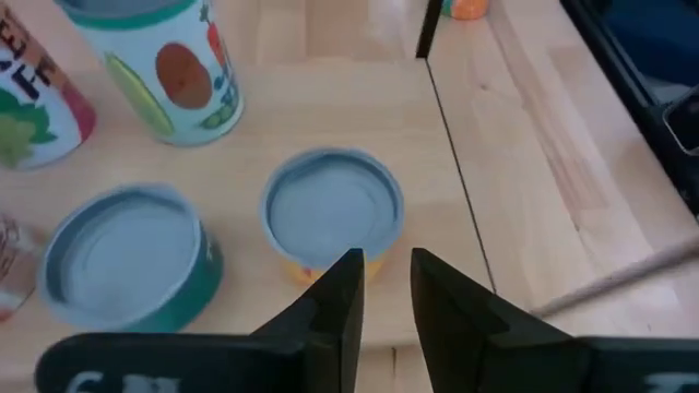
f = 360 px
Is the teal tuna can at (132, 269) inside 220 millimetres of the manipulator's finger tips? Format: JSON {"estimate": true}
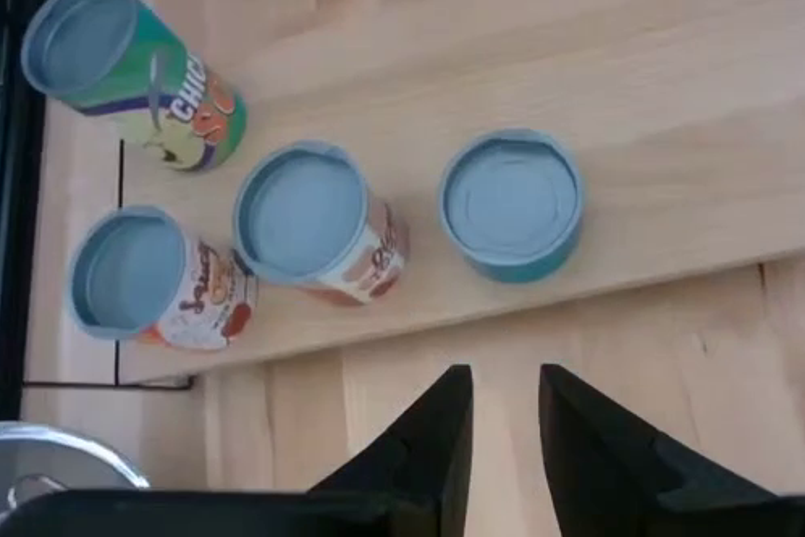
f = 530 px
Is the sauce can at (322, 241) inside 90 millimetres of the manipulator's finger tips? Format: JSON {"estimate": false}
